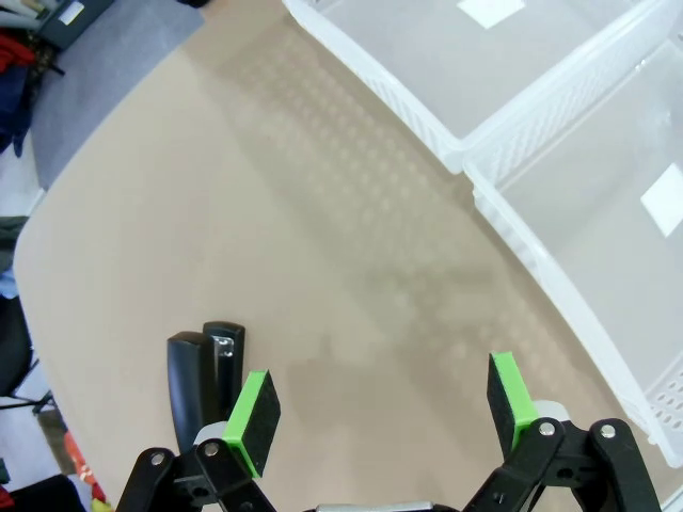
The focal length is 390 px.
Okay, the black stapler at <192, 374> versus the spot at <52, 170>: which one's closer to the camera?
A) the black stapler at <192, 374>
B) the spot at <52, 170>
A
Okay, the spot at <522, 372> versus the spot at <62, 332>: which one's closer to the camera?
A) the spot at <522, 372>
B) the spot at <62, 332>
A
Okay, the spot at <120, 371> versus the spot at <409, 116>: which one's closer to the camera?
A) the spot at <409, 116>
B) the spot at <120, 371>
A
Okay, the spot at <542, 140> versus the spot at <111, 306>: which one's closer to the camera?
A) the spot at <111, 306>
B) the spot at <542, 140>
B
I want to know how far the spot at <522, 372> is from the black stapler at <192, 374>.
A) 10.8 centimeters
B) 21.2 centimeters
B
